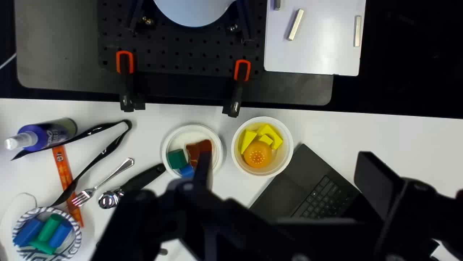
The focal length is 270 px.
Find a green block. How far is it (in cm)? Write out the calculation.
Position in the image: (175, 156)
Opposite edges: (174, 150), (179, 168)
Size in the image = √((179 - 174)² + (168 - 150)²) = 19 px
Real size ≈ 4.6 cm
Distance = focal length × real size / size in the image = 270 × 4.6 / 19 = 65.4 cm
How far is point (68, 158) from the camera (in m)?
0.634
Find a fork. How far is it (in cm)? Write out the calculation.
Position in the image: (84, 196)
Opposite edges: (73, 204), (132, 158)
Size in the image = √((132 - 73)² + (204 - 158)²) = 75 px
Real size ≈ 17.8 cm
Distance = focal length × real size / size in the image = 270 × 17.8 / 75 = 64.1 cm
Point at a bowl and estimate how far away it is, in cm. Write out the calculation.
Position in the image: (282, 156)
Opposite edges: (231, 147), (293, 147)
Size in the image = 293 - 231 = 62 px
Real size ≈ 15.1 cm
Distance = focal length × real size / size in the image = 270 × 15.1 / 62 = 65.8 cm
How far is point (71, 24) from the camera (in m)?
0.597
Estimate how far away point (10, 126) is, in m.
0.607
